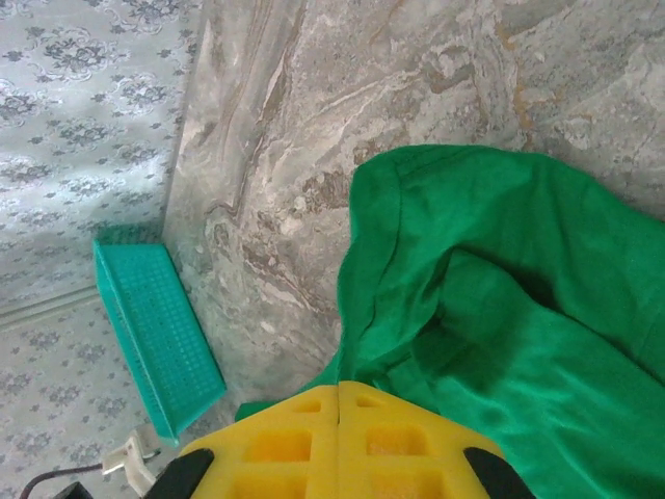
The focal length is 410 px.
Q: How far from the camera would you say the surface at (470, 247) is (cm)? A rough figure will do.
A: Roughly 19 cm.
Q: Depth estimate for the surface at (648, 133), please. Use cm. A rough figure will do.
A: Around 14 cm.
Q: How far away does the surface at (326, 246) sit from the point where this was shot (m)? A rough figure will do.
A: 0.32 m.
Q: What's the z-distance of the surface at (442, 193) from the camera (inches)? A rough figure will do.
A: Estimated at 7 in.
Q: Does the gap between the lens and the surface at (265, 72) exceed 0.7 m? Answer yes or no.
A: no
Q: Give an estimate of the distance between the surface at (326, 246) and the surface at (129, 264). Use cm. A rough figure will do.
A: ~46 cm
